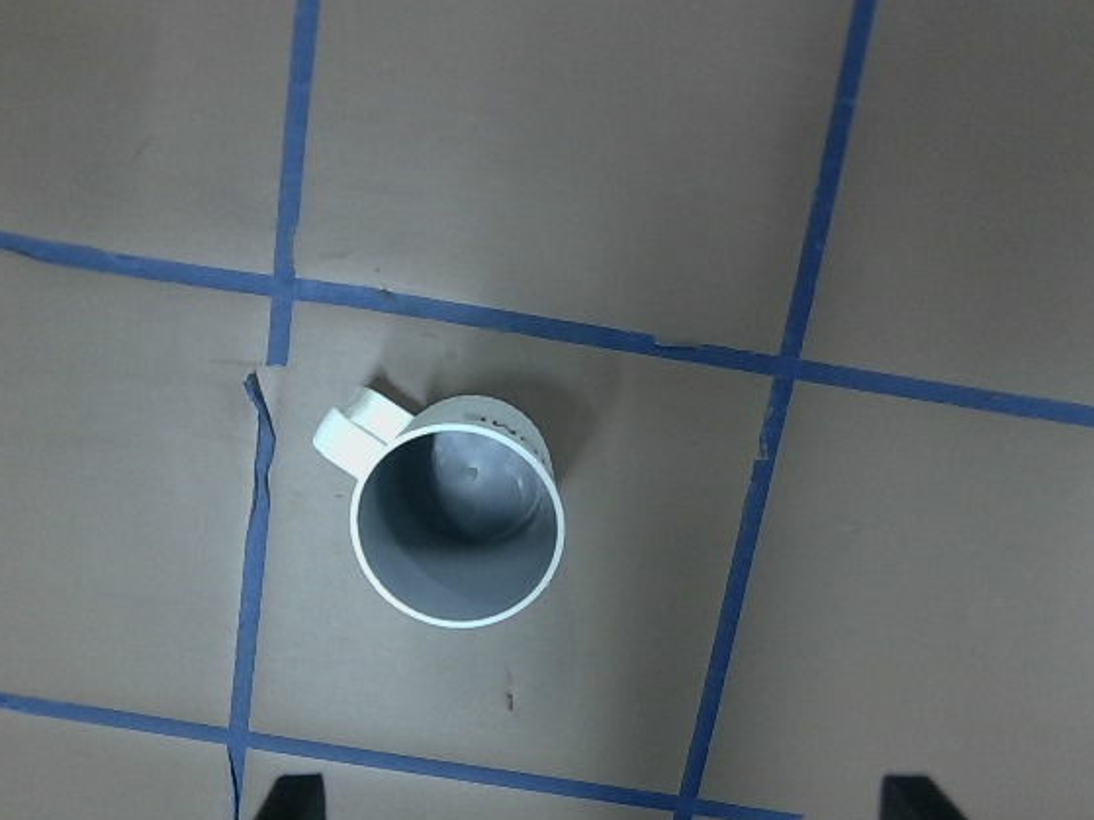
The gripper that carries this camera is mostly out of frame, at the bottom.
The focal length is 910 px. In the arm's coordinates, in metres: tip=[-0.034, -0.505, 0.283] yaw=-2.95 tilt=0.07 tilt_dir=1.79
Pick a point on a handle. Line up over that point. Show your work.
Handle: at (353, 437)
Where the gripper would land: (558, 519)
Gap right in the image: about -0.081 m
Gap up in the image: about 0.036 m
Image right, in the arm's axes = (cos(yaw), sin(yaw)) = (cos(-2.95), sin(-2.95)) = (-0.982, -0.190)
Image up, in the arm's axes = (-sin(yaw), cos(yaw)) = (0.190, -0.982)
Move = gap right * image right + gap up * image up = -0.081 * (-0.982, -0.190) + 0.036 * (0.190, -0.982) = (0.086, -0.020) m
Goal = tip + move = (-0.034, -0.505) + (0.086, -0.020) = (0.052, -0.525) m
Length of the move = sqrt(0.086^2 + (-0.020)^2) = 0.088 m
Lined up before moving (within 0.02 m)? 0.088 >= 0.02, so no
